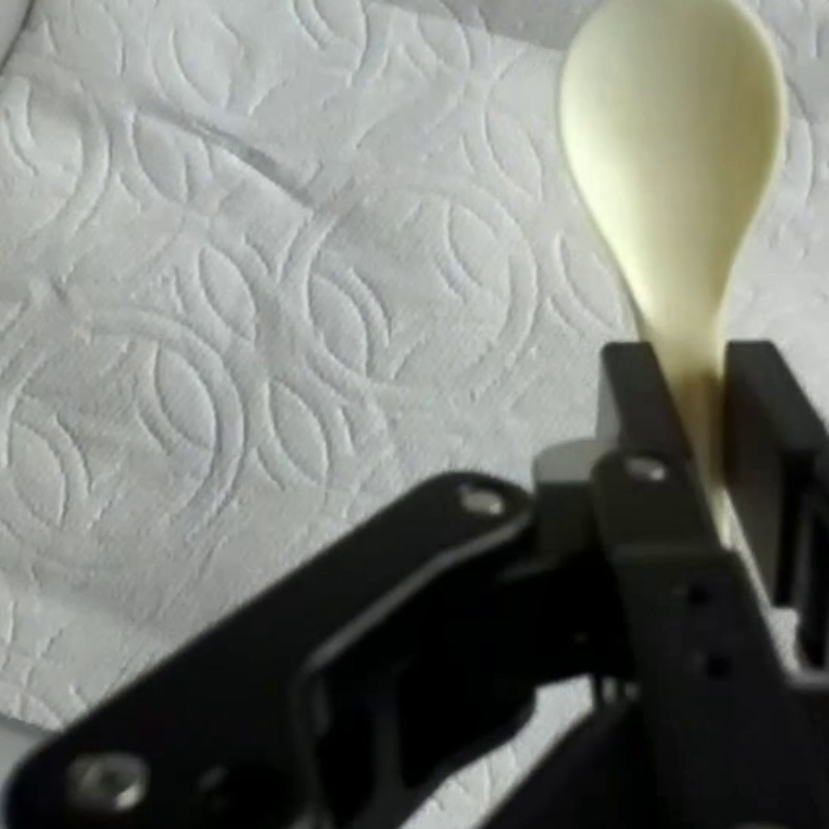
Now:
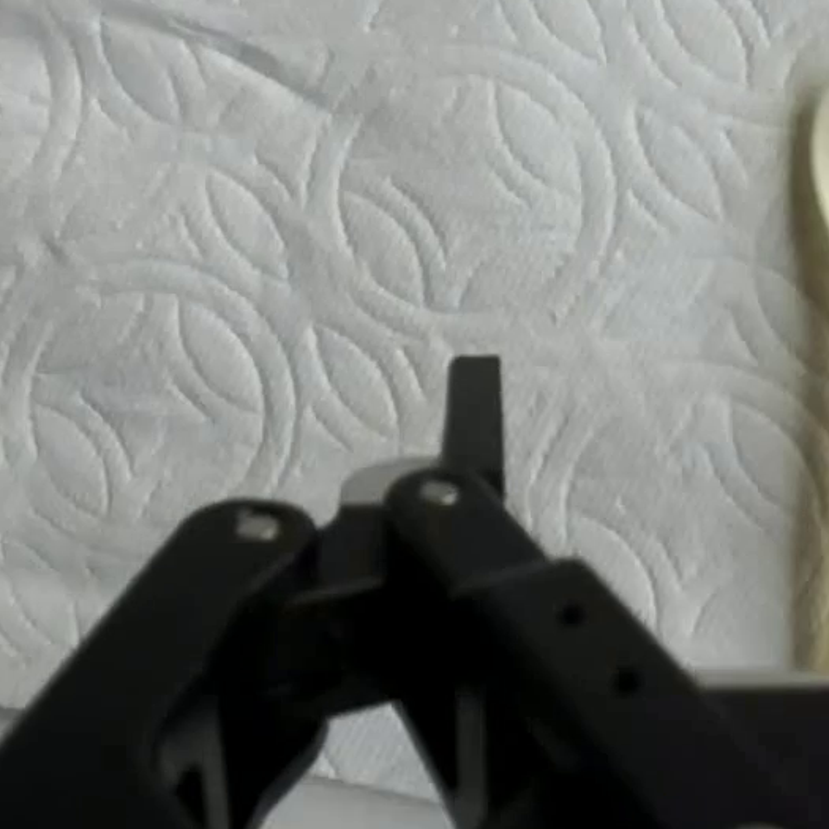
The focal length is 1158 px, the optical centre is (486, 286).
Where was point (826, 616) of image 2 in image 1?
hidden
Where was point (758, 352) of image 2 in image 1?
hidden
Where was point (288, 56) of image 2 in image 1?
[284, 161]
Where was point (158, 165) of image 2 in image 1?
[161, 233]
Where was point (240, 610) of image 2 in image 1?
on the gripper
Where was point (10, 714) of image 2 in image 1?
out of view
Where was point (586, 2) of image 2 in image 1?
[531, 151]
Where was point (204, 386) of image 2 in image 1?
[168, 421]
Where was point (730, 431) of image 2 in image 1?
hidden
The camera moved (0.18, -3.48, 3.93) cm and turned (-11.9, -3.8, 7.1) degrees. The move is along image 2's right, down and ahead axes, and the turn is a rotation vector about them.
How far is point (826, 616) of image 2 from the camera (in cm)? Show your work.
Match in image 1: hidden, so can't triangulate
Depth: about 20.7 cm
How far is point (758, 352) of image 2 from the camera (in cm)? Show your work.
Match in image 1: hidden, so can't triangulate
Depth: about 20.9 cm
